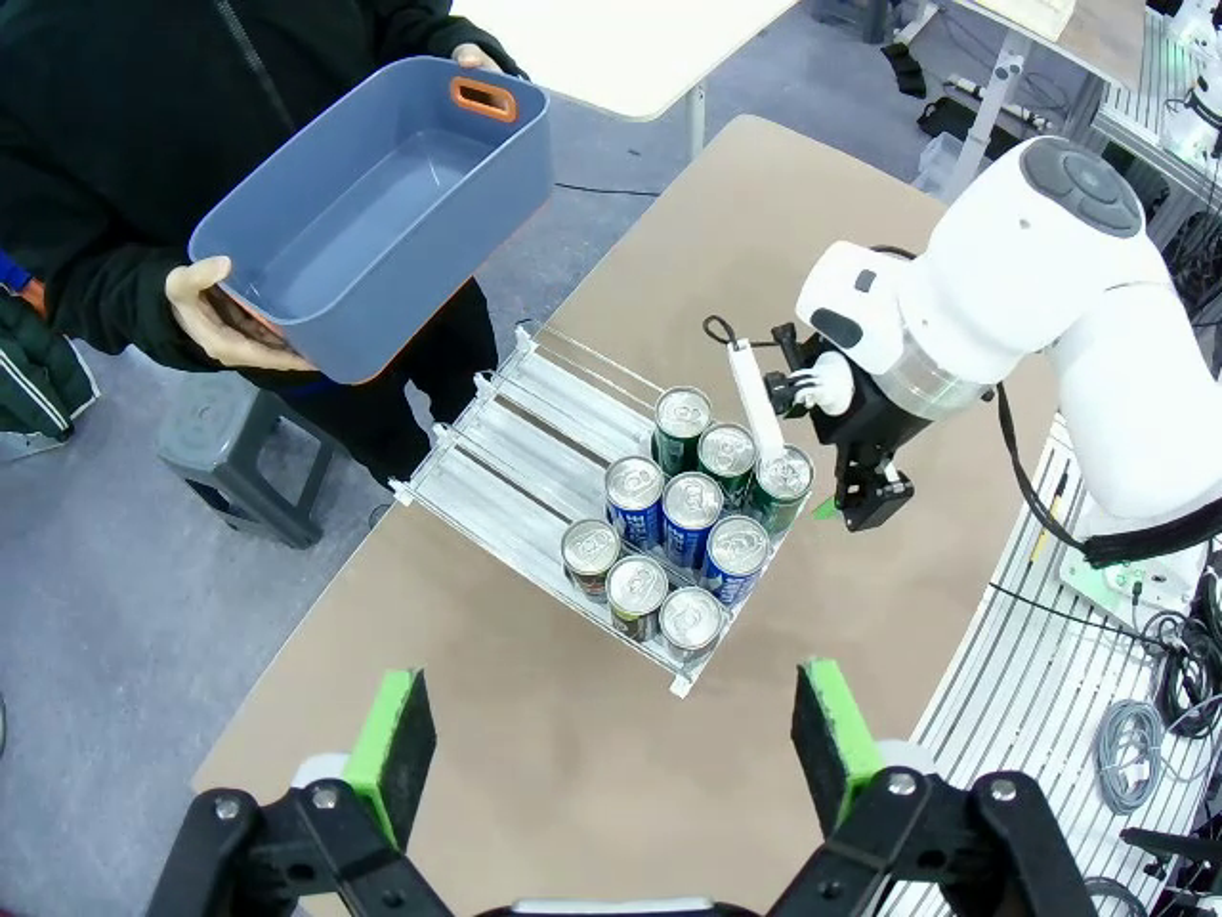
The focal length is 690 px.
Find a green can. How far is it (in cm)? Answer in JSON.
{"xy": [778, 491], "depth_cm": 57.1}
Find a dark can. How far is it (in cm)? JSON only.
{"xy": [694, 495], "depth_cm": 57.3}
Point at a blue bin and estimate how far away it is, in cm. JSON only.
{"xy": [379, 209], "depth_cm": 58.3}
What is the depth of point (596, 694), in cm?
65.0
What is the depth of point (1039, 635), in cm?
75.6
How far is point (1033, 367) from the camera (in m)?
0.756
